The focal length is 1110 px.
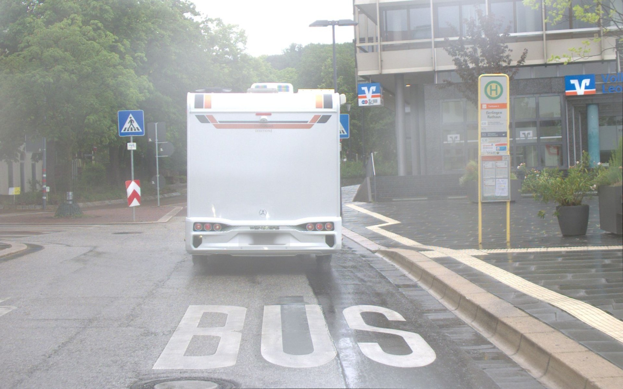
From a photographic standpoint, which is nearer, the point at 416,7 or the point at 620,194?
the point at 620,194

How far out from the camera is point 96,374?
8414 millimetres

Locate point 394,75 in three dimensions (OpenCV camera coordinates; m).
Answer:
(4.13, -5.56, 53.74)

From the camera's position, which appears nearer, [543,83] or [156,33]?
[543,83]

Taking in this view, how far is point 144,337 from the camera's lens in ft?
33.6

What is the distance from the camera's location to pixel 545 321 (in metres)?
9.85

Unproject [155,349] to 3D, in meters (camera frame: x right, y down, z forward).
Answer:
(-1.34, 1.38, 9.67)

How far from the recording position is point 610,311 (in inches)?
400

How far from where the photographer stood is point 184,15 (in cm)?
5473

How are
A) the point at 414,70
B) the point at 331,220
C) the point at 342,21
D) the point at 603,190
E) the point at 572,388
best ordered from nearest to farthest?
the point at 572,388
the point at 331,220
the point at 603,190
the point at 342,21
the point at 414,70

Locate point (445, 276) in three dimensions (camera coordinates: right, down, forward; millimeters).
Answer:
(1741, 1087, 14187)

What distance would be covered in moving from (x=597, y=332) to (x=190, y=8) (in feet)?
172

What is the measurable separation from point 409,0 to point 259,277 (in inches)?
1477

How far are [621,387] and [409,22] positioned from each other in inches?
1850

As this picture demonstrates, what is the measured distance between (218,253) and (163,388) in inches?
301

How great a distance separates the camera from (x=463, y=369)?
881 cm

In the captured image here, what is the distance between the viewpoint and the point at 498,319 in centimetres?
1057

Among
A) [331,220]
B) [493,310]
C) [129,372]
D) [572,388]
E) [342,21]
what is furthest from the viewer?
[342,21]

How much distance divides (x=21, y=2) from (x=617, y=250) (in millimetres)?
35574

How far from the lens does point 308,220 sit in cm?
1568

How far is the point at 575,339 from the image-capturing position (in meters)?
9.02

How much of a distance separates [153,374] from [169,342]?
5.32ft

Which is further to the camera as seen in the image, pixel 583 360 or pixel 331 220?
pixel 331 220
